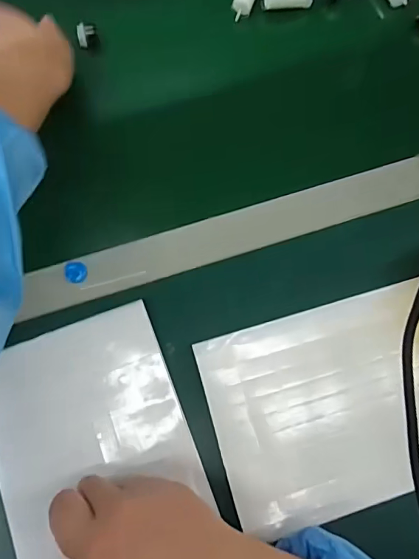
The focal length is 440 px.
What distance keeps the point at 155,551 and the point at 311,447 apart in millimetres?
155

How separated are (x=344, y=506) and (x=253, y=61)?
522mm

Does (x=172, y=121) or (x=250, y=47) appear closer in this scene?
(x=250, y=47)

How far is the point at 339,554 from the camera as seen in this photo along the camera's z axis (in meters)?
0.275

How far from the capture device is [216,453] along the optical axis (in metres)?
0.348

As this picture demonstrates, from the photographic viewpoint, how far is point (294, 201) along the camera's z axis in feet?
1.341

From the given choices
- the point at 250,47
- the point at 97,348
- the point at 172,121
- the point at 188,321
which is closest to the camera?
the point at 188,321

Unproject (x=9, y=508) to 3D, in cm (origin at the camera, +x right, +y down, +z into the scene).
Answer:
(-15.5, 17.8, 34.2)

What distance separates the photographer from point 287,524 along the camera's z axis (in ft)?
1.107

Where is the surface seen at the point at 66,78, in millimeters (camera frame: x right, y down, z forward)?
(-125, -176, 381)

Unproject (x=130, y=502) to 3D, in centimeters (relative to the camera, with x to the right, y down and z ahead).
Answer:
(-5.2, 14.5, 28.7)

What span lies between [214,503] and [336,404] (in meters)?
0.126

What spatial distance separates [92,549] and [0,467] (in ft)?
0.435

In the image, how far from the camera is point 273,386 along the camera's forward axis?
1.219 ft

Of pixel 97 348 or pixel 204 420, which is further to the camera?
pixel 97 348

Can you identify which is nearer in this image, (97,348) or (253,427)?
(253,427)

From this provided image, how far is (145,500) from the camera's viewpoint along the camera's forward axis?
28.7cm

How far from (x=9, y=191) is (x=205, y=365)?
197mm

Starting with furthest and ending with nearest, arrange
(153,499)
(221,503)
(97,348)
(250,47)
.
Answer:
(250,47) → (97,348) → (221,503) → (153,499)

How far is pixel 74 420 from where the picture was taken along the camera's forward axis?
42.6 cm

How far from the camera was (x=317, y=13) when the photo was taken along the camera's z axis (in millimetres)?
517

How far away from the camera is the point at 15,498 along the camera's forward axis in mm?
349

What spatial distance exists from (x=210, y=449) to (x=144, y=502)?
0.078 meters
